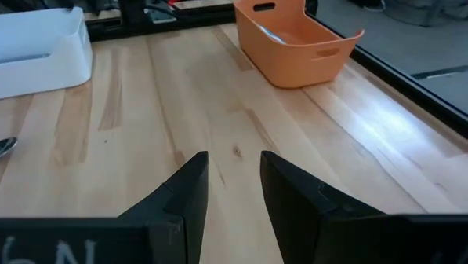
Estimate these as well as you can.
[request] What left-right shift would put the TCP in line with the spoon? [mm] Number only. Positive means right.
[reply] -263
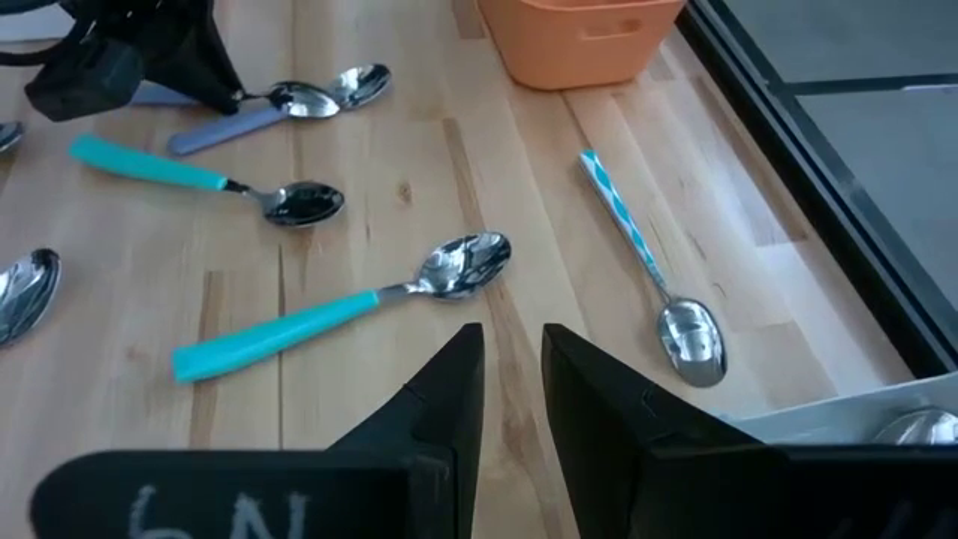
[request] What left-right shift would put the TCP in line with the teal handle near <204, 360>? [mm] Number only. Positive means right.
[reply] -151
